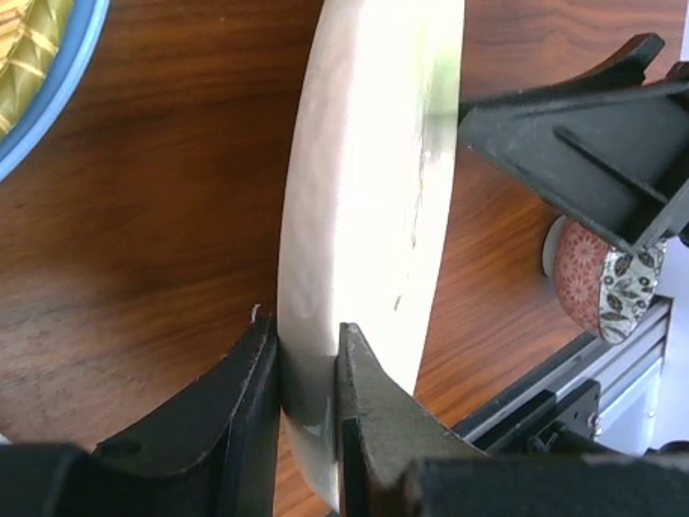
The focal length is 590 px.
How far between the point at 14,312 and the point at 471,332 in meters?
0.273

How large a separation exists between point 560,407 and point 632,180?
32.7 centimetres

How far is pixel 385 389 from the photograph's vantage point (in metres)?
0.100

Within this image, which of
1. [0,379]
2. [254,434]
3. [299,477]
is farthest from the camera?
[299,477]

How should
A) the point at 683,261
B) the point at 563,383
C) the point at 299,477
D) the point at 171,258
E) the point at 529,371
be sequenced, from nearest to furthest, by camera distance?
the point at 171,258
the point at 299,477
the point at 529,371
the point at 563,383
the point at 683,261

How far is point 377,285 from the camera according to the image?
22.1cm

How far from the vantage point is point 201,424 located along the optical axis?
0.278 feet

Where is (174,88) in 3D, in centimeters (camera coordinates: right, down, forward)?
(-5.9, -5.9, 20.2)

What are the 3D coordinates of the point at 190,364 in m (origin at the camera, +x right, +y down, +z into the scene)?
(-0.061, 0.042, 0.234)

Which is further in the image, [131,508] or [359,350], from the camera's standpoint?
[359,350]

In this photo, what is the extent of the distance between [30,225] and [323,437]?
117 millimetres

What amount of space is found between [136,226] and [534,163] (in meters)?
0.149

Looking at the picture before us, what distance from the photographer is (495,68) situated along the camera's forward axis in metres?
0.334

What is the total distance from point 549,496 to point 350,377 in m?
0.073

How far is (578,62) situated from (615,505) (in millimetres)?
427

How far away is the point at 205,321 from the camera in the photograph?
0.234 metres

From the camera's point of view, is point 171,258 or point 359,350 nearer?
point 359,350

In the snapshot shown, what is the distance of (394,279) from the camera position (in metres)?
0.233

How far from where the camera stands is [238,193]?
231mm

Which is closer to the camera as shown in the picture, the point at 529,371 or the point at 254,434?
the point at 254,434

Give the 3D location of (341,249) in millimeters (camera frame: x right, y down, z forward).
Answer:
(-1, -2, 116)

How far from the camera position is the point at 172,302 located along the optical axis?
0.727ft

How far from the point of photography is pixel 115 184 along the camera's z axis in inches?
7.69
